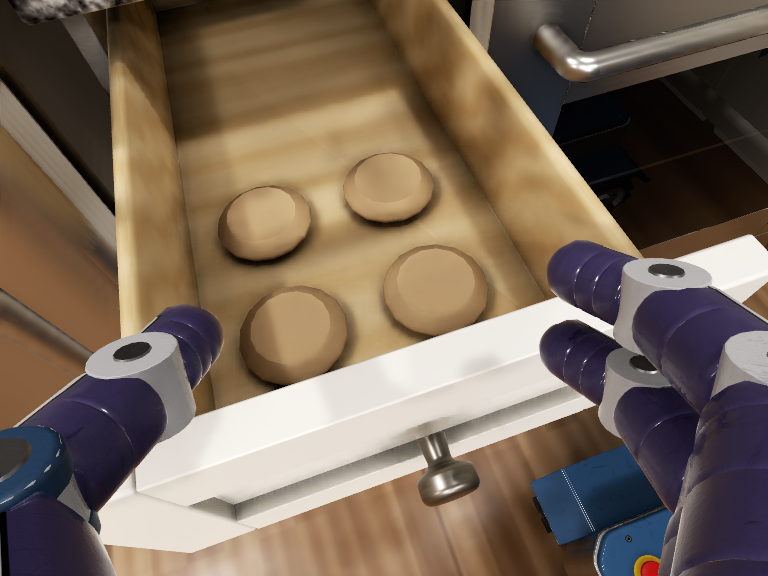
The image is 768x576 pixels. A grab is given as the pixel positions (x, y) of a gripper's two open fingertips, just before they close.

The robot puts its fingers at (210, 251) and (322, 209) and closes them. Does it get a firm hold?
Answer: No

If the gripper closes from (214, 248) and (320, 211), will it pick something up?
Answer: No

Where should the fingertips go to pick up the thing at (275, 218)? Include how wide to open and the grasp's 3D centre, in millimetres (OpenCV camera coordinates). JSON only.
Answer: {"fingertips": [[283, 273], [285, 186]], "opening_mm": 85, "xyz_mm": [-76, -46, 367]}

